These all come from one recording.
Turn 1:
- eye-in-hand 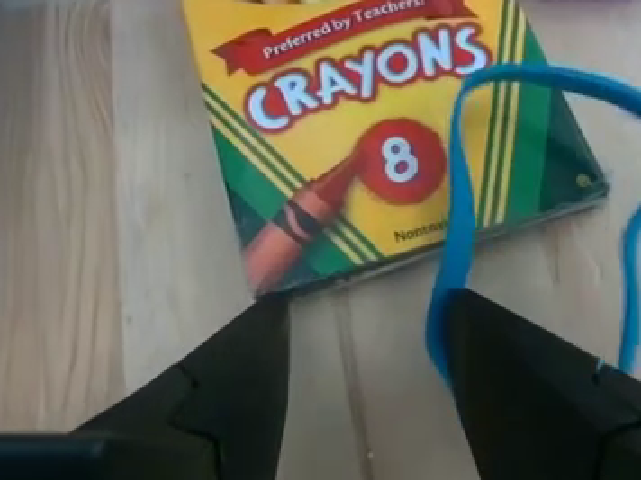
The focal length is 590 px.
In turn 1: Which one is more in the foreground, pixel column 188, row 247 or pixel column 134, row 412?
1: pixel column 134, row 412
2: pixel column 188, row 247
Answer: 1
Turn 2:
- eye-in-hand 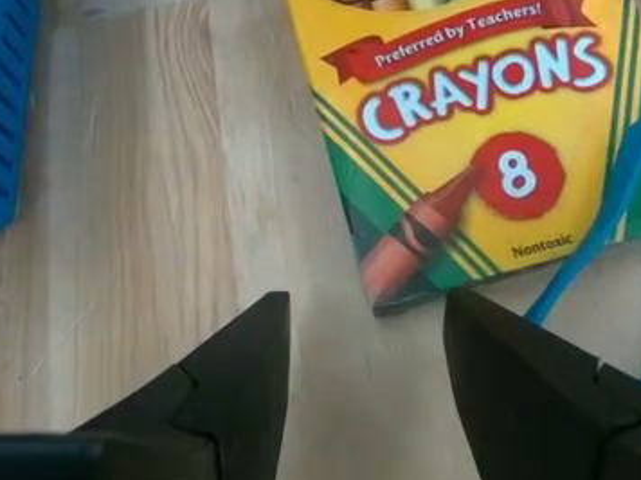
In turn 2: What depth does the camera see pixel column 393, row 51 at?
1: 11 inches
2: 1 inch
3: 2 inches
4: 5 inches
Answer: 4
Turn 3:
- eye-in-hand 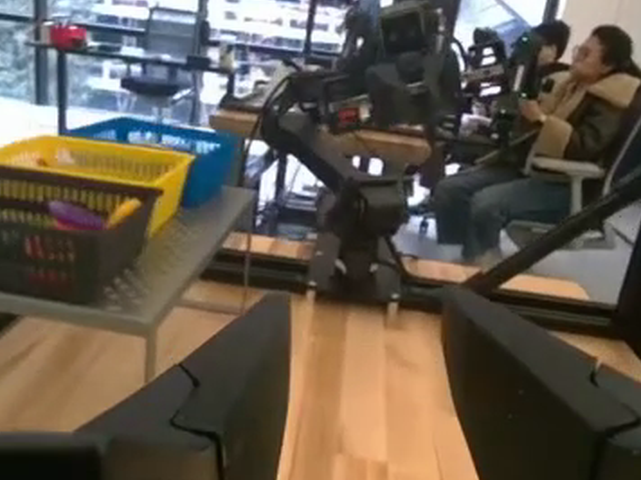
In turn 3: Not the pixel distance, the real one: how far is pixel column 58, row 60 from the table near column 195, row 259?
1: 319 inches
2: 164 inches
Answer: 2
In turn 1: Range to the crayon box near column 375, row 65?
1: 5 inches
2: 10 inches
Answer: 1
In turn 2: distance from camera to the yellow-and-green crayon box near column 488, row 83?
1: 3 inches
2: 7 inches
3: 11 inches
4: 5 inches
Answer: 4
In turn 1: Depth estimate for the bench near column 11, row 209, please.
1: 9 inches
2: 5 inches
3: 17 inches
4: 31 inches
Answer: 2
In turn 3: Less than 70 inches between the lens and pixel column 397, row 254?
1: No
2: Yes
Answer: 2
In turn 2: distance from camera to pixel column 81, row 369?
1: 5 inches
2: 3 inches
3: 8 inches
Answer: 1
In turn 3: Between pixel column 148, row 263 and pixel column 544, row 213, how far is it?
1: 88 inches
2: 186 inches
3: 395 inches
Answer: 1
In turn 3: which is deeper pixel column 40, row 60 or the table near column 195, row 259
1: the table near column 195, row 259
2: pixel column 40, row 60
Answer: 2
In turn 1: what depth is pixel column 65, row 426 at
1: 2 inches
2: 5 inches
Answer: 2
